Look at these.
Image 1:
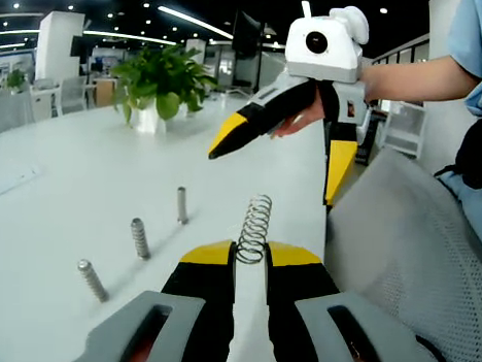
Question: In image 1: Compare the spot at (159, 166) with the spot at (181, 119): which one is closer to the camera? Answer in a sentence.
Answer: The nearer one is the spot at (159, 166).

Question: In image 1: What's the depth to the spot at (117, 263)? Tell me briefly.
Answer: Depth: 22.4 cm.

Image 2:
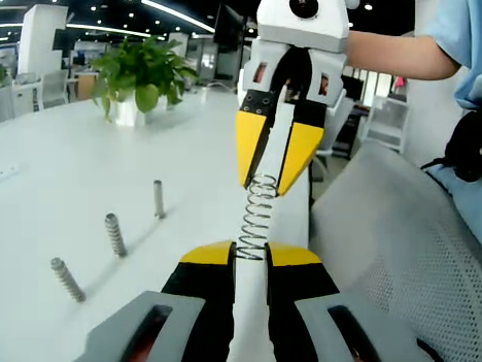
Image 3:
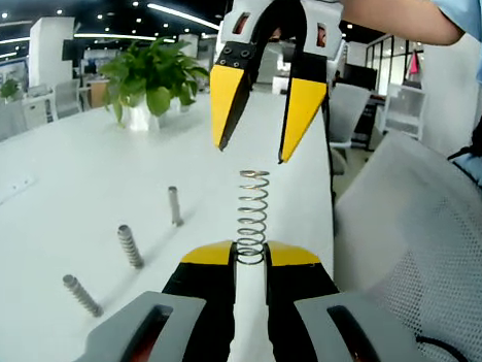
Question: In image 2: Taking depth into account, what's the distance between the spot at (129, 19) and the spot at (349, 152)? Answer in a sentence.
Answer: I'd say 622.9 cm.

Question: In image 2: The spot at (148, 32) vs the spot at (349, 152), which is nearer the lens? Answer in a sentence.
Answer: The spot at (349, 152) is in front.

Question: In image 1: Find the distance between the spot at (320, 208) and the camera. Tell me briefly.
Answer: 38.8 cm or so.

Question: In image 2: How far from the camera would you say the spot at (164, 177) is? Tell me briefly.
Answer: About 39.6 cm.

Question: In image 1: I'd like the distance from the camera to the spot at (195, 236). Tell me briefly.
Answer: About 29.5 cm from the camera.

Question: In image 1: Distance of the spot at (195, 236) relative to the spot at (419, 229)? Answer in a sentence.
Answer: I get 28.7 cm.

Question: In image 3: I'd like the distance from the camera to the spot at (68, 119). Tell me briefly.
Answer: Maybe 76.6 cm.

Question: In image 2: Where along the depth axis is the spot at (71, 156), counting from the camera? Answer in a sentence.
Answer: The camera is 39.3 cm from the spot at (71, 156).

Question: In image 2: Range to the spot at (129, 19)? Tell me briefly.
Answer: 415.3 cm.

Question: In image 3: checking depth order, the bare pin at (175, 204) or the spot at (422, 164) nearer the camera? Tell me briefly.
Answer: Looks like the spot at (422, 164).

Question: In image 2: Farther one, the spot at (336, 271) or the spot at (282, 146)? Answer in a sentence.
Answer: The farther one is the spot at (282, 146).

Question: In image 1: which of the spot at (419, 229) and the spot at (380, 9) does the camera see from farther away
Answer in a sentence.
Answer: The spot at (380, 9) is the farther one.

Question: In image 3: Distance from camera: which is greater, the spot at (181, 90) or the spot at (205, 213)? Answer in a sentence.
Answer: The spot at (181, 90) sits farther back.

